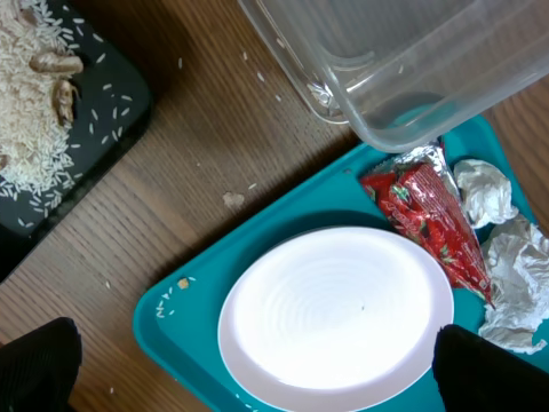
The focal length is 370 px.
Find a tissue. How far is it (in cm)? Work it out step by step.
Pixel: (484, 184)
Edges: (477, 160), (494, 222)
Span in the image = sqrt((494 - 477)^2 + (222 - 160)^2) = 64 px
Real span ≈ 4.4 cm
Distance = focal length * real span / span in the image = 370 * 4.4 / 64 = 25.4 cm
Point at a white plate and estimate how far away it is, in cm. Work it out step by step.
Pixel: (337, 309)
Edges: (220, 319), (452, 319)
Span in the image = 452 - 220 = 232 px
Real span ≈ 18.5 cm
Distance = focal length * real span / span in the image = 370 * 18.5 / 232 = 29.5 cm
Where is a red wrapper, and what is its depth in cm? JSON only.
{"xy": [406, 187], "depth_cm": 24.2}
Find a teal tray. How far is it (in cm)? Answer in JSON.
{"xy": [327, 201], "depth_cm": 27.0}
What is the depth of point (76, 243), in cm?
27.6
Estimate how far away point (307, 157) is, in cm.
26.1
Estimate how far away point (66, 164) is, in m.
0.249
